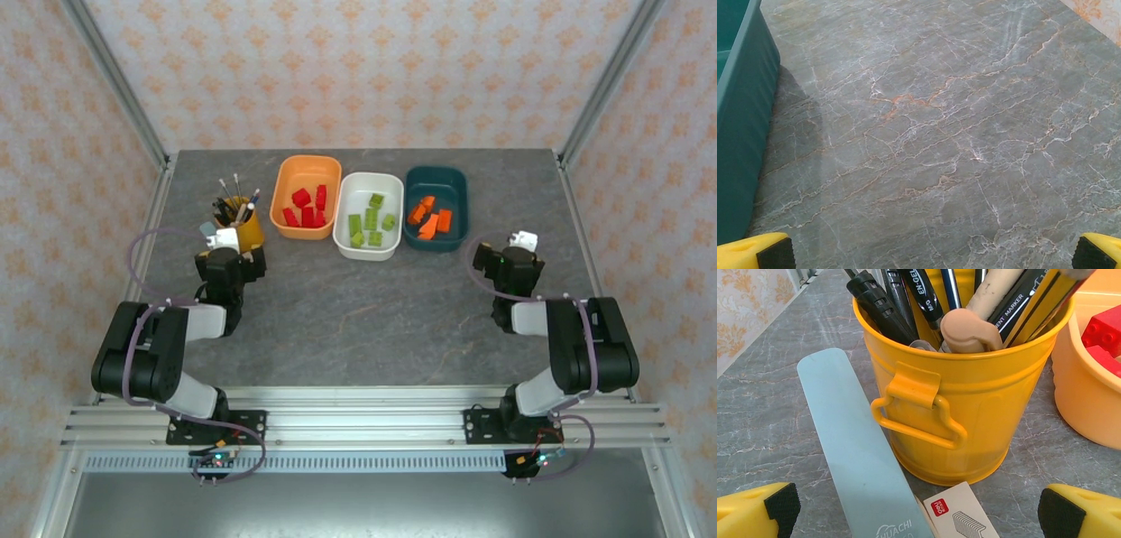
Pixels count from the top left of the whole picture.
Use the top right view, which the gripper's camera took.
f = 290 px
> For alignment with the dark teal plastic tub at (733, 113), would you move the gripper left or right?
left
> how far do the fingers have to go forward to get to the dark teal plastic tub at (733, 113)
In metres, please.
0.079 metres
